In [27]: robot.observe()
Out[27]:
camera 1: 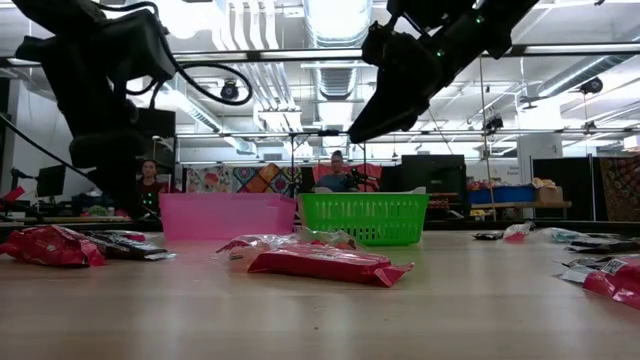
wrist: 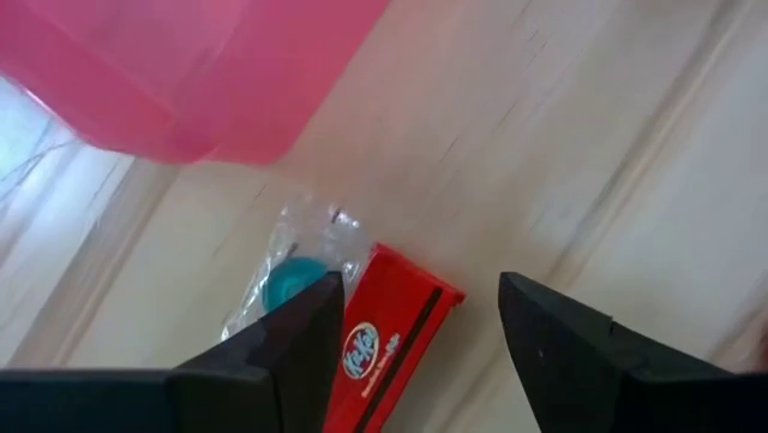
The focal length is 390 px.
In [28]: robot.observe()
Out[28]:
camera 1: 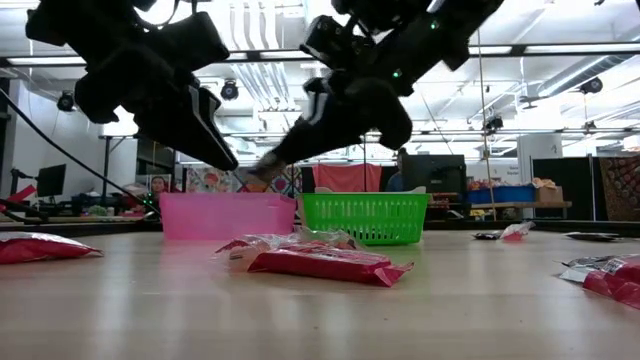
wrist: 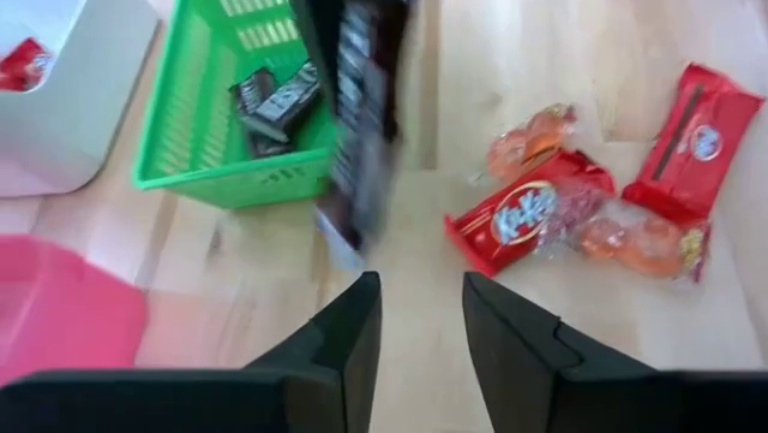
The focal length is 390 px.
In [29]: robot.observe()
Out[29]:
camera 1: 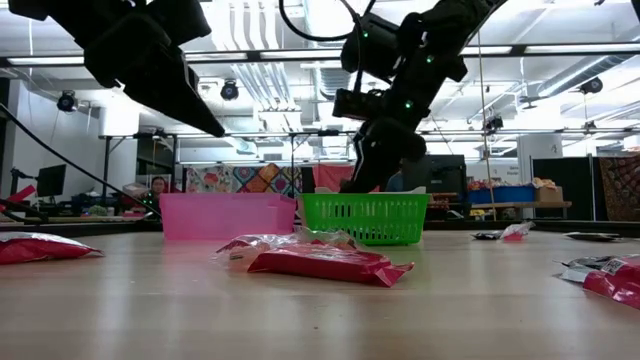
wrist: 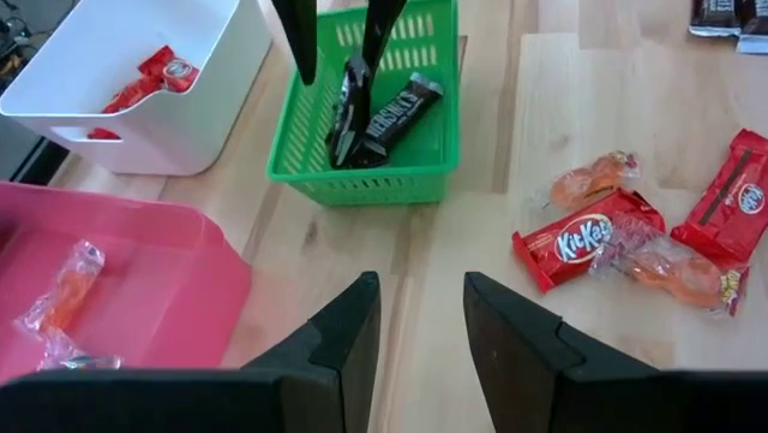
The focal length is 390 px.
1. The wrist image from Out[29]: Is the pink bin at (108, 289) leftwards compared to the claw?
Yes
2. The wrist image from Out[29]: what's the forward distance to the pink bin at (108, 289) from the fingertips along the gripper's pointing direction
Approx. 15 cm
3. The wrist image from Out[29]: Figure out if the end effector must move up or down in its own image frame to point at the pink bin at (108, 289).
Down
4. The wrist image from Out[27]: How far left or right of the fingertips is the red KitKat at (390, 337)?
Left: 1 cm
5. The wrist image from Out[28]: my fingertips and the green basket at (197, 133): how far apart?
Approx. 18 cm
